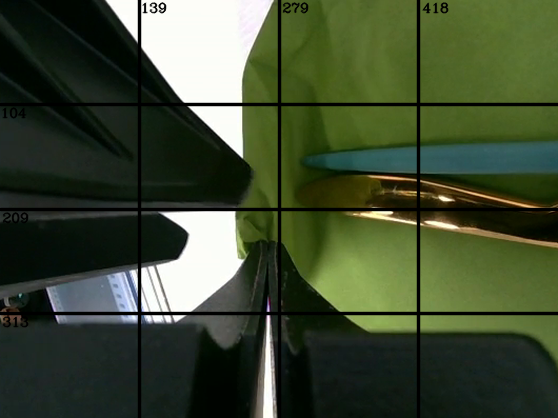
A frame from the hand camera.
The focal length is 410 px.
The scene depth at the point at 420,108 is 14 cm.
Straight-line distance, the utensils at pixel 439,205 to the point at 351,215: 4 cm.
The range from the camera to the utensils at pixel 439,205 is 13 cm.
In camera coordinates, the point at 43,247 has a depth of 11 cm.
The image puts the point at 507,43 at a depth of 11 cm.
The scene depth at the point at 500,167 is 12 cm.
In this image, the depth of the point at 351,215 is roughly 16 cm.
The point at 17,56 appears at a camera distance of 7 cm.
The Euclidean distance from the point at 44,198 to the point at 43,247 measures 5 cm.
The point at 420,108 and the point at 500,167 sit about 3 cm from each other.
